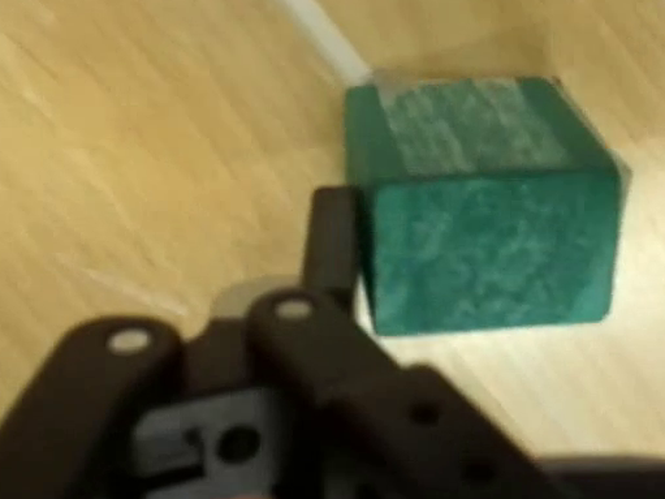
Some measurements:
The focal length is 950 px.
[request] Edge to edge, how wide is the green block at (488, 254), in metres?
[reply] Approximately 0.040m
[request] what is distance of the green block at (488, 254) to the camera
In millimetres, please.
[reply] Approximately 147mm
